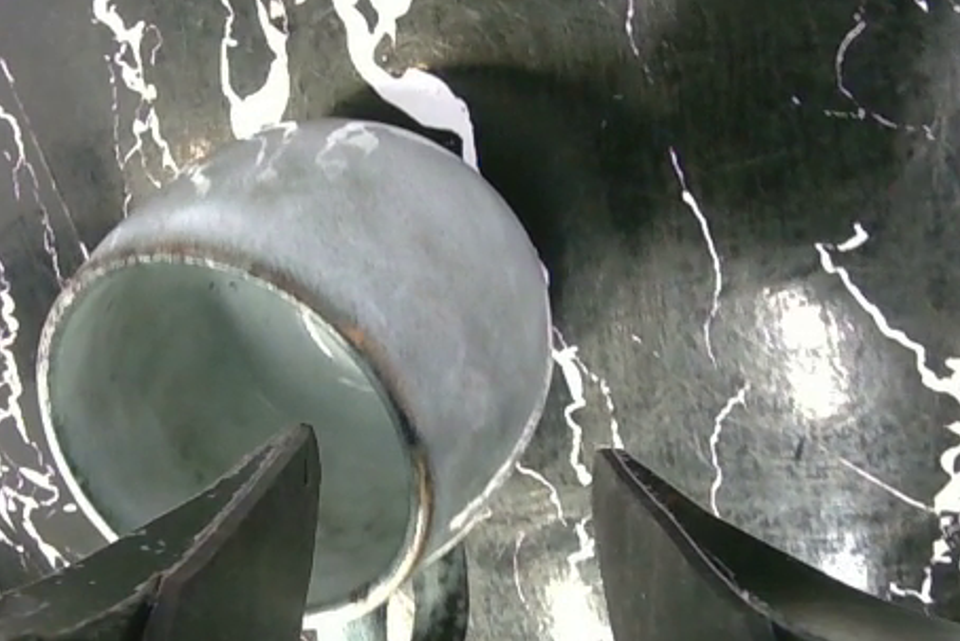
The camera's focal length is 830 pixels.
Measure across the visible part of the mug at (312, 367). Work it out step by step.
Real size ≈ 8.4 cm
Edge pixels: (110, 233), (493, 487)
Apparent size = √((493 - 110)² + (487 - 233)²) = 460 px
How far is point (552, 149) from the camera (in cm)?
19.3
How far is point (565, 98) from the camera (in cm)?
18.7
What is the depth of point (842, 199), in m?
0.178
